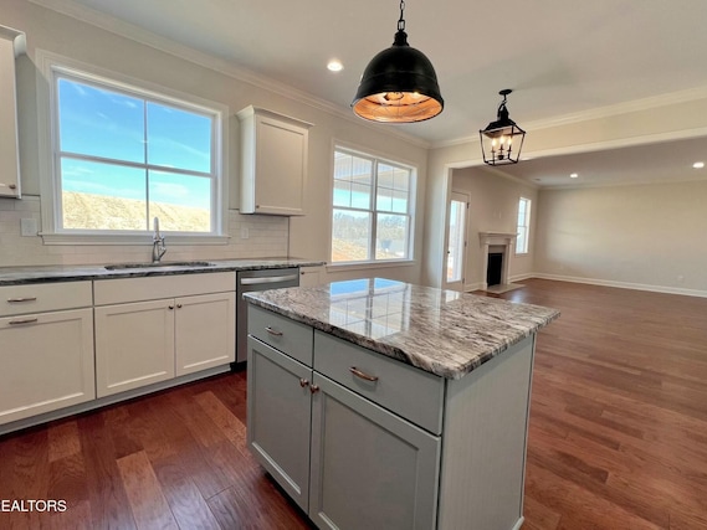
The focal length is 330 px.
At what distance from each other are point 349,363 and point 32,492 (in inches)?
66.3

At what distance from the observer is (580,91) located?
3.45 meters

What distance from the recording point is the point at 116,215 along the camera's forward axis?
269 centimetres

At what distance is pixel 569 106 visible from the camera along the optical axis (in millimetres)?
3830

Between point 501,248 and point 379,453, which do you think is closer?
point 379,453

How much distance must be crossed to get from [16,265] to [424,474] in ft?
9.44

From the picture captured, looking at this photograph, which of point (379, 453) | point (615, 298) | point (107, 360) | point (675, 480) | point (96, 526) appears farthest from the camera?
point (615, 298)

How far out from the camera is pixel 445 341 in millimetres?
1043

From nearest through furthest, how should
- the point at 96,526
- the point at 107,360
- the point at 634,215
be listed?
1. the point at 96,526
2. the point at 107,360
3. the point at 634,215

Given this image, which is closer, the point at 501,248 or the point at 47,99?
the point at 47,99

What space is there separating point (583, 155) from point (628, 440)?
5.21m

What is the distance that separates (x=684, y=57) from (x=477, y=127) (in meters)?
2.15

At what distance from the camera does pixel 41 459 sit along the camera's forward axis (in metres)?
1.75

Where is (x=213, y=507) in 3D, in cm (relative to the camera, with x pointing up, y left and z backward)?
(-109, 63, -150)

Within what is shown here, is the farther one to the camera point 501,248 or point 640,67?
point 501,248

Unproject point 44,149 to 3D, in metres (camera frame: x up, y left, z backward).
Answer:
(0.81, 2.16, -2.32)

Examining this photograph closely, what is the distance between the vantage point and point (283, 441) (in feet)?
4.89

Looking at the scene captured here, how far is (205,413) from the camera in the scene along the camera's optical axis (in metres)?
2.25

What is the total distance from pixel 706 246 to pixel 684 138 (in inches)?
241

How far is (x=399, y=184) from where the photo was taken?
5287 mm

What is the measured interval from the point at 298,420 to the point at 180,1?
2.80 m

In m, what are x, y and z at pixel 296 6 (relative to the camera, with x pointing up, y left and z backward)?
(1.80, 0.40, -2.32)

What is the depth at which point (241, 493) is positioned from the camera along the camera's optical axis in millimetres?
1586
